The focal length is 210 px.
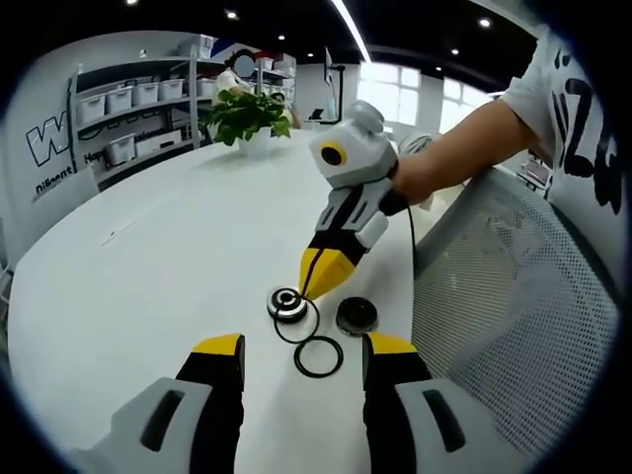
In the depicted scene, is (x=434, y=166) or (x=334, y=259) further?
(x=434, y=166)

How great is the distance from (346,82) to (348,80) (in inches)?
2.84

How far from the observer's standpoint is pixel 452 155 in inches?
8.33

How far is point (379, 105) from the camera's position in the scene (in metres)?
3.887

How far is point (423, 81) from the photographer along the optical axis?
10.610ft

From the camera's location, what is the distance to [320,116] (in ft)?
6.182

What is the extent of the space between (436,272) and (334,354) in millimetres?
188

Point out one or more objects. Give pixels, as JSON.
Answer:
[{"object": "loose ring", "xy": [296, 356]}]

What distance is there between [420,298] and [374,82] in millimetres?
5198

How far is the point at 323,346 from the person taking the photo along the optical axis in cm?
18.9

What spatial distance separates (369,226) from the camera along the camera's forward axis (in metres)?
0.173

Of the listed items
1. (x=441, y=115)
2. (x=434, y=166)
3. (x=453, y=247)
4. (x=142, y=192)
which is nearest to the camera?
(x=434, y=166)

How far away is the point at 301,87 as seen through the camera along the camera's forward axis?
12.613 ft

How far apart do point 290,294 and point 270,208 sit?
9.59 inches

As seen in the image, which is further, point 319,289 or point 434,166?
point 434,166

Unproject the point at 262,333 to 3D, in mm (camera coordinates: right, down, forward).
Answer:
(-52, 94, 197)

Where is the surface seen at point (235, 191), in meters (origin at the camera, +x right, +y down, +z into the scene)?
(-0.196, -0.128, 0.496)

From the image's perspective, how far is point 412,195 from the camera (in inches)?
8.77
